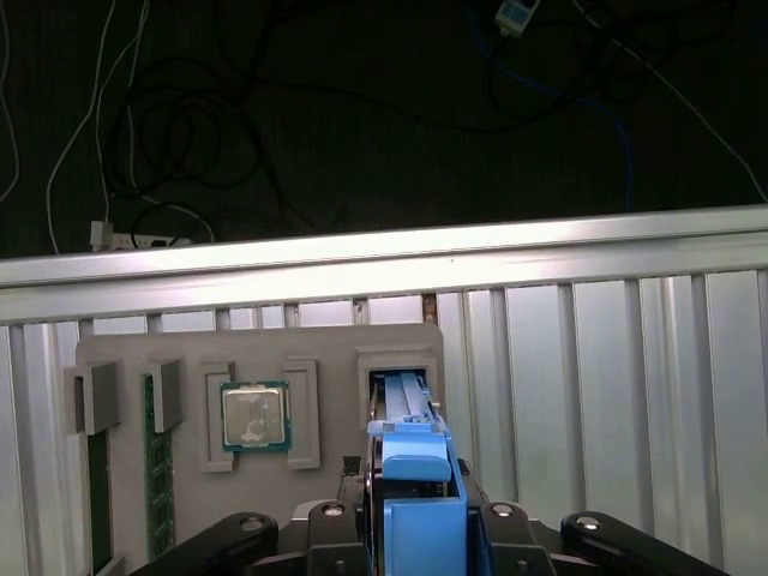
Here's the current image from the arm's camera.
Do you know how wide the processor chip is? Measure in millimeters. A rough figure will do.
36 mm
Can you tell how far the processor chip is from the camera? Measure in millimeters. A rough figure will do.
255 mm
